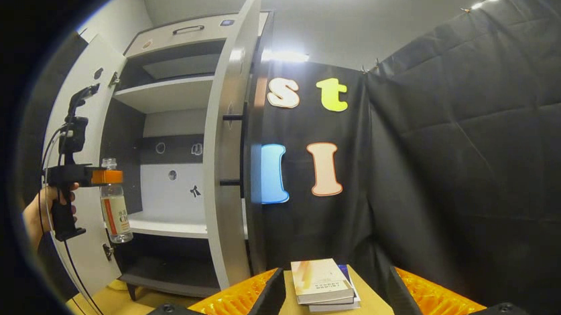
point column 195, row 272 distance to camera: 59.9 centimeters.
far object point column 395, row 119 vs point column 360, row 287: Point column 395, row 119.
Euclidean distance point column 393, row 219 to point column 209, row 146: 93.0 centimeters.
